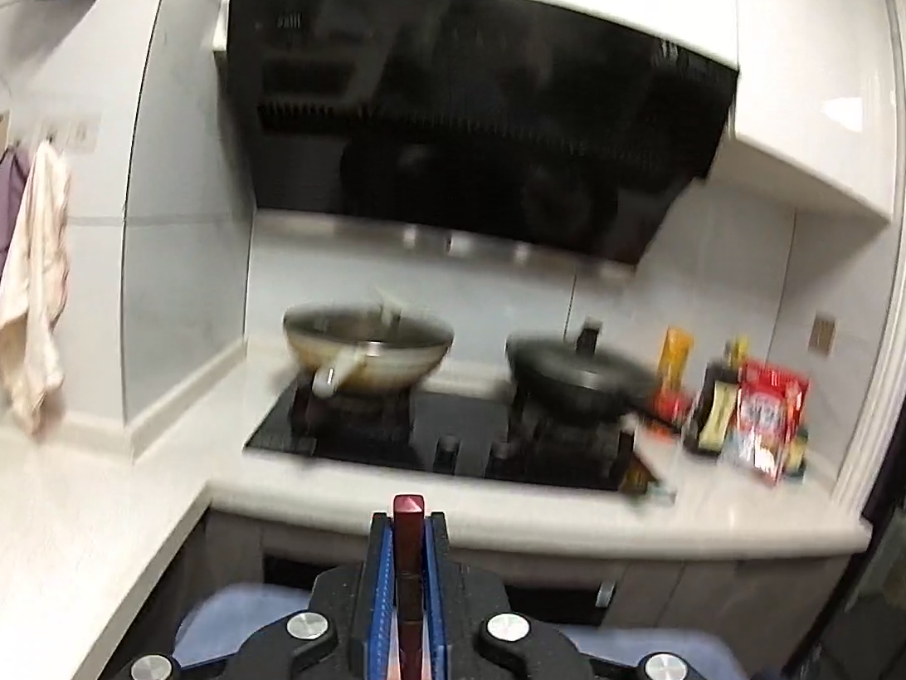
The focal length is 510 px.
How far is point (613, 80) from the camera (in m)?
0.690
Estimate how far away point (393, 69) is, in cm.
72.5
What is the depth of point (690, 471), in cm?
96.4
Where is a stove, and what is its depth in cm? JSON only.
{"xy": [556, 459], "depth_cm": 93.3}
